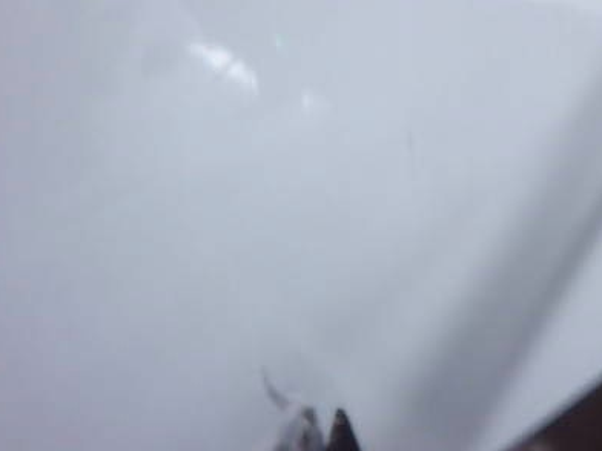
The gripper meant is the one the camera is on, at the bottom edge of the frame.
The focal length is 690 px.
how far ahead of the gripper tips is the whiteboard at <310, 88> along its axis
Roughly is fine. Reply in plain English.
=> To be level with the whiteboard at <310, 88>, the gripper must still advance 25 cm.
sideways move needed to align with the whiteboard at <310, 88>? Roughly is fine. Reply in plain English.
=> To be in line with the whiteboard at <310, 88>, the fingertips should slide 3 cm left.
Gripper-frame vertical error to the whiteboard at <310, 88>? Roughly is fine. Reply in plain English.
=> For the arm to point straight at the whiteboard at <310, 88>, its up/down shift in the gripper's own frame is 6 cm down.
